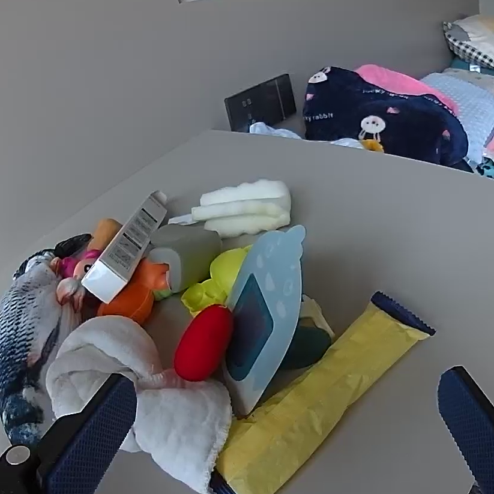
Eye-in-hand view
Q1. If the orange toy at (129,293) is to end up where the light blue card at (269,312) is now, must it go left or right in the camera view?
A1. right

Q2. Scanning the image like a line of Arabic text, which would you come to first, the orange toy at (129,293) or the long yellow wrapper?
A2. the long yellow wrapper

Q3. Suppose the white cloth at (142,383) moved straight down the image without any sideways drift. Would it end up in the right half of the frame?
A3. no

